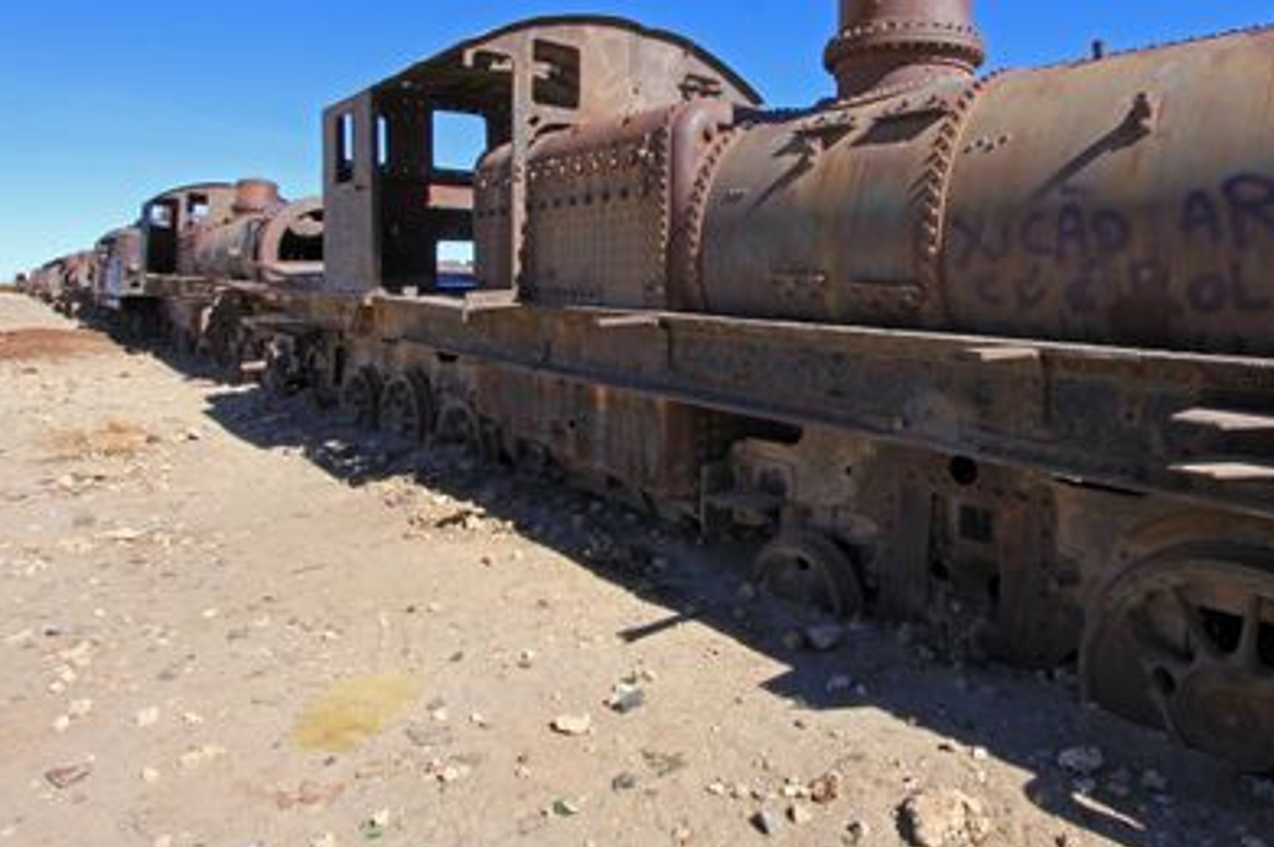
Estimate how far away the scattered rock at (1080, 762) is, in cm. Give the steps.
Endpoints: (1056, 756), (1104, 763)
True size ~ 19.1 cm
Size in pixels = sqrt((1104 - 1056)**2 + (763 - 756)**2) = 49 px
Focal length ~ 940 px
Depth = focal length * true size / size in pixels = 940 * 19.1 / 49 = 366.4 cm
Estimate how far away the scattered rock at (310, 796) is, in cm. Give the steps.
Endpoints: (275, 798), (344, 790)
True size ~ 27.7 cm
Size in pixels = sqrt((344 - 275)**2 + (798 - 790)**2) = 69 px
Depth = focal length * true size / size in pixels = 940 * 27.7 / 69 = 377.4 cm
